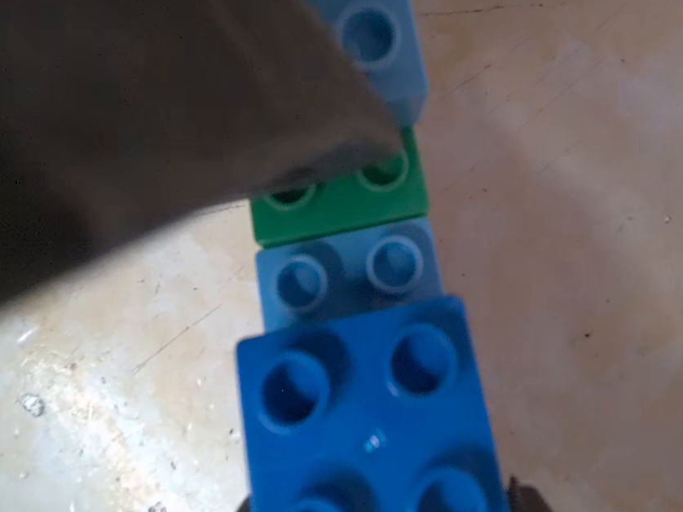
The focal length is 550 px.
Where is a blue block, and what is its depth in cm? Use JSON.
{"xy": [376, 484], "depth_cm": 7.8}
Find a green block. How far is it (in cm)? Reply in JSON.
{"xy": [381, 196], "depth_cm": 10.0}
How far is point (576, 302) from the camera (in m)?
0.173
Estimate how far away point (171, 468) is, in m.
0.168
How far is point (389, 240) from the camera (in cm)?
9.8
